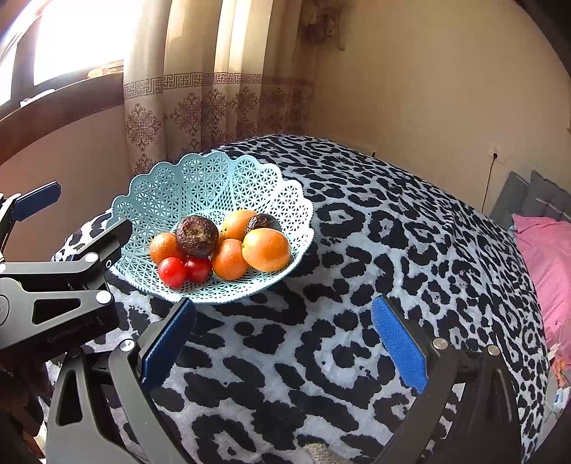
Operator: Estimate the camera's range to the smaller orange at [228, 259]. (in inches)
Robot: About 7.5 inches from the camera.
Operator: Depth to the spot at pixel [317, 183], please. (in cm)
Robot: It's roughly 36.3 centimeters from the lens.
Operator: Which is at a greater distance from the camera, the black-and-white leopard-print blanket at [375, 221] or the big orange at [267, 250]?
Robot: The black-and-white leopard-print blanket is the farther one.
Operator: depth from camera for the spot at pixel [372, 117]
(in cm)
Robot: Looks like 135.7 centimeters.
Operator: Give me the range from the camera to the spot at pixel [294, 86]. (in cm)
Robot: About 126.8 centimeters from the camera.
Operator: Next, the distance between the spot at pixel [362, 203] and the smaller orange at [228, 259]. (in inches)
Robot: It comes to 9.1 inches.
